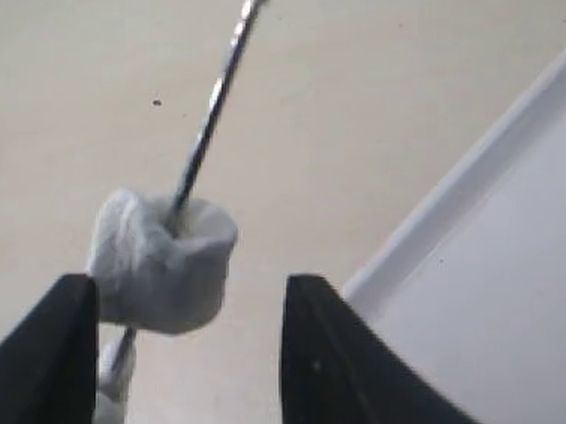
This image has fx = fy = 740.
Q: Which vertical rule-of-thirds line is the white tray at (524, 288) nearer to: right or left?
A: Right
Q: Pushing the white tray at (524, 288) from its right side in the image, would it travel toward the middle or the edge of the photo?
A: The middle
